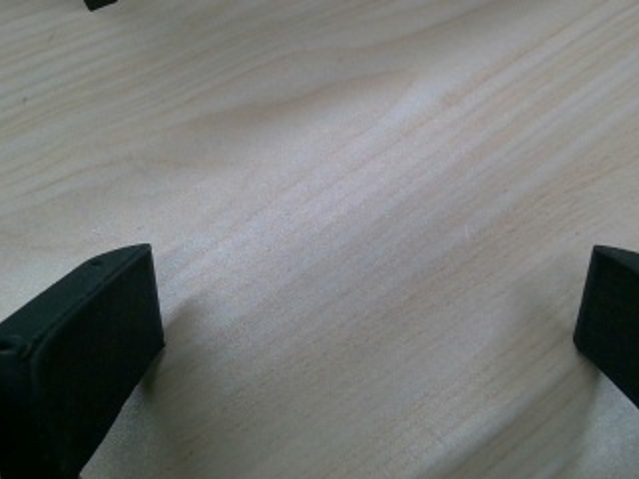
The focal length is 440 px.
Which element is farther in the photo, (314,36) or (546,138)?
(314,36)

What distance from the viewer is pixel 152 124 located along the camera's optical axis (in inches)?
5.08

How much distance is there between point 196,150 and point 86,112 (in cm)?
3.8

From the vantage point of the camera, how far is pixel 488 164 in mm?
119

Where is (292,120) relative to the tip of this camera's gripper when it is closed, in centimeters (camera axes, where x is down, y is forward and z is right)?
(-4.3, 1.5, -2.0)

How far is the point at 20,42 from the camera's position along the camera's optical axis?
0.145 meters

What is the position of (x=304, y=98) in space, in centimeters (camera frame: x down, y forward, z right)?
(-4.3, 13.1, -0.4)

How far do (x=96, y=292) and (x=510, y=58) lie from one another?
135 mm

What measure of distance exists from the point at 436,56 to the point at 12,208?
0.432ft

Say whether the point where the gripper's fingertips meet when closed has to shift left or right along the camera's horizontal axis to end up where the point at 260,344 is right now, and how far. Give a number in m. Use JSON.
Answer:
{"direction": "left", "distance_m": 0.025}

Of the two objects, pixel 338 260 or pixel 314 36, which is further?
pixel 314 36

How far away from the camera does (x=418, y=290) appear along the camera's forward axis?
0.342 feet

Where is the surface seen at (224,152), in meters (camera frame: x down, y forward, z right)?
(-0.025, 0.124, -0.027)

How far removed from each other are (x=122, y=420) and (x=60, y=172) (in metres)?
0.071

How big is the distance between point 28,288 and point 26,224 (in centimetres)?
1.9

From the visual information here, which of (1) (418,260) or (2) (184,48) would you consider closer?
(1) (418,260)

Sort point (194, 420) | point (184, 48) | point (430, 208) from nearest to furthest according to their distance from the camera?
point (194, 420) → point (430, 208) → point (184, 48)

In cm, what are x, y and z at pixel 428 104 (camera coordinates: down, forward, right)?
(-4.0, 12.9, 3.3)

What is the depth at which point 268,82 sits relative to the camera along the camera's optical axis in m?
0.135

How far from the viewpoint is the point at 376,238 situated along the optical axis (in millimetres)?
111

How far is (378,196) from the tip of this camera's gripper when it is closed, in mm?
20

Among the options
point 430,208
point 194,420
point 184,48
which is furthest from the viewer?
point 184,48

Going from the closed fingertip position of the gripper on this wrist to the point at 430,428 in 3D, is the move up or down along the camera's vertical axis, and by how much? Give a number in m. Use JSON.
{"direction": "down", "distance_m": 0.032}

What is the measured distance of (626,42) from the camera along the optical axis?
0.138 metres

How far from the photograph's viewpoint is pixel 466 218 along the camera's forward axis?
0.112 metres

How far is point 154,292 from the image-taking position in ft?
0.282

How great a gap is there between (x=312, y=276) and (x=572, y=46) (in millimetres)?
114
